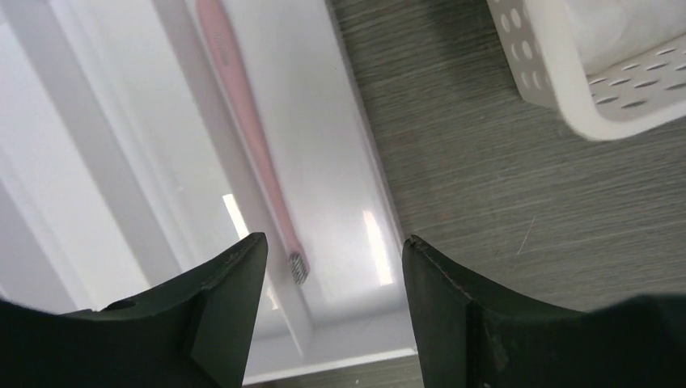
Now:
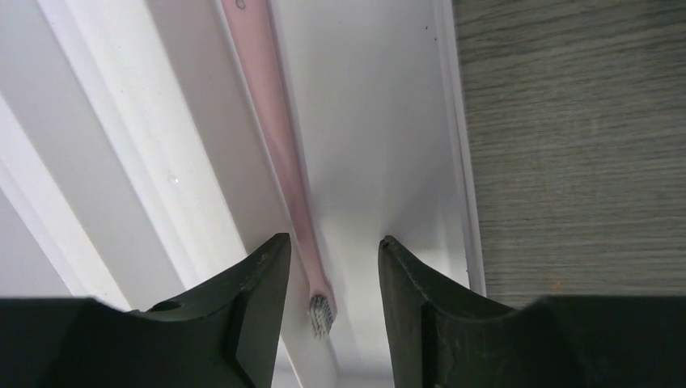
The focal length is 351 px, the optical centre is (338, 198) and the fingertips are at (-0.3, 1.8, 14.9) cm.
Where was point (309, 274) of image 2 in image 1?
[286, 239]
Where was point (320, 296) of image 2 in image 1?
[296, 253]
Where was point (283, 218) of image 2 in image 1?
[262, 207]
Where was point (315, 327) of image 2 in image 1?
[294, 274]
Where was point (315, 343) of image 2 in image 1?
[295, 286]
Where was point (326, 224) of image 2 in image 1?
[294, 204]
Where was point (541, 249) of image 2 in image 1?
[428, 193]
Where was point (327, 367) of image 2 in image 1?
[303, 311]
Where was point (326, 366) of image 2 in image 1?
[302, 310]
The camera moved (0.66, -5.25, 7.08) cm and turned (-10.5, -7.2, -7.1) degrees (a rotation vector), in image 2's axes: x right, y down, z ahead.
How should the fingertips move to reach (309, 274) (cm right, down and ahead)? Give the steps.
Same point in image 1: (286, 239)
Lens distortion: small
Without the rotation = (286, 239) rotated by (10.5, 7.2, 7.1) degrees = (330, 171)
Shift in y = 171 - 274 = -103 px
Pixels from centre = 171 - 198 = -27 px
Depth = (focal length · move down - pixels from centre · move ahead) / shift = (351 · (-5.25) - (-27) · 7.08) / (-103) = (-1842.75 - (-191.16)) / (-103) = -1651.59 / (-103) = 16.0 cm
Right of the camera = (x - centre x) · depth / focal length = (309 - 338) · 16.0 / 351 = -1.3 cm
Down from the camera = (y - centre y) · depth / focal length = (274 - 198) · 16.0 / 351 = 3.5 cm
Offset = (right, down, depth) - fingertips = (-1.3, 3.5, 16.0) - (-0.3, 1.8, 14.9) = (-1.0, 1.7, 1.1) cm
Would the fingertips close on that exact spot? no
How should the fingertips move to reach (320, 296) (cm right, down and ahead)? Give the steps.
Same point in image 1: (296, 253)
Lens distortion: small
Without the rotation = (296, 253) rotated by (10.5, 7.2, 7.1) degrees = (338, 185)
Shift in y = 185 - 296 = -111 px
Pixels from centre = 185 - 198 = -13 px
Depth = (focal length · move down - pixels from centre · move ahead) / shift = (351 · (-5.25) - (-13) · 7.08) / (-111) = (-1842.75 - (-92.04)) / (-111) = -1750.71 / (-111) = 15.8 cm
Right of the camera = (x - centre x) · depth / focal length = (320 - 338) · 15.8 / 351 = -0.8 cm
Down from the camera = (y - centre y) · depth / focal length = (296 - 198) · 15.8 / 351 = 4.4 cm
Offset = (right, down, depth) - fingertips = (-0.8, 4.4, 15.8) - (-0.3, 1.8, 14.9) = (-0.5, 2.6, 0.9) cm
Would the fingertips close on that exact spot? no
